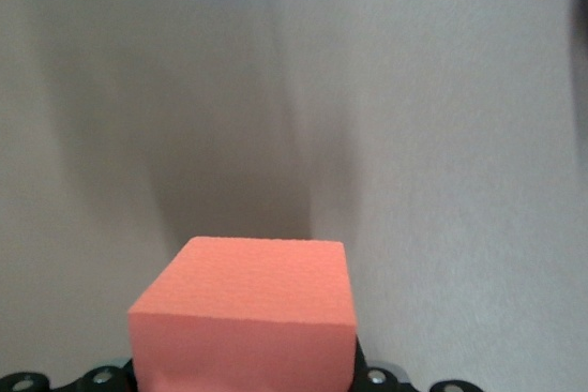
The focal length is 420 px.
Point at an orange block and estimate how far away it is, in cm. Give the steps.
Location: (242, 331)
Endpoints: (131, 342), (353, 342)
Size in the image = 353 - 131 = 222 px
Actual size ~ 5.6 cm
Distance from the camera = focal length * actual size / size in the image = 420 * 5.6 / 222 = 10.6 cm
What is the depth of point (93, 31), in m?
0.198
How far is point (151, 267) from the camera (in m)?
0.215
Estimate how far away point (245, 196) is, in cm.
20.2
